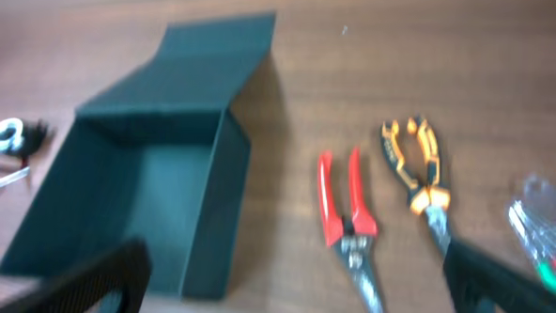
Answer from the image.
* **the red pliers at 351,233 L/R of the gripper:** Right.
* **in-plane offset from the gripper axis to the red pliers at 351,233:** Right: 0.052 meters and down: 0.134 meters.
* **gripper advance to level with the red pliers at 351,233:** 0.164 meters.
